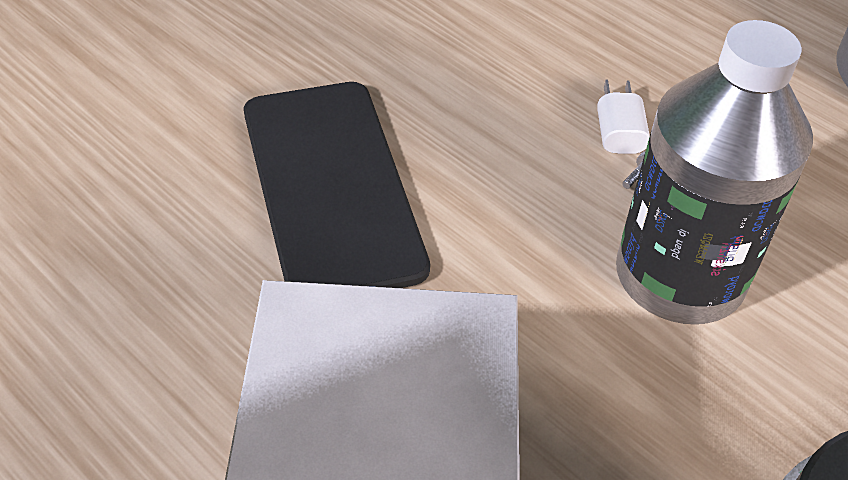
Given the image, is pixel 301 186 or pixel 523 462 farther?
pixel 301 186

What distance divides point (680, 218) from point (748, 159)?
1.74 inches

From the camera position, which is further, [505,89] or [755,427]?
[505,89]

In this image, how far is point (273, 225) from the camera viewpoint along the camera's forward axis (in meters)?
0.533

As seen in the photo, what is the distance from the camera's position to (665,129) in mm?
446

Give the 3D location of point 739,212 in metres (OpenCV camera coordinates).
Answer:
(0.136, -0.012, 0.446)

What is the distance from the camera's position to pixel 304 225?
532 millimetres

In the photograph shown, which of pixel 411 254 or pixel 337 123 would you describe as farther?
pixel 337 123

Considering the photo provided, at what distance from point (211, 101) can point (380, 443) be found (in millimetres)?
302

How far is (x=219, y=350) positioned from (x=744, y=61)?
0.883 feet

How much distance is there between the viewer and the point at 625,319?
51.1 centimetres

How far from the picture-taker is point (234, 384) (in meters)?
0.479

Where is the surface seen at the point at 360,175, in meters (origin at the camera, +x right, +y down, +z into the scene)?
(-0.034, -0.035, 0.557)

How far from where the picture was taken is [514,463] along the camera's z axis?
1.188 feet

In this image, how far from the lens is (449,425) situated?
371mm

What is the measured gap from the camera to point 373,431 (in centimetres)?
36.8

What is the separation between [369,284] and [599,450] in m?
0.136
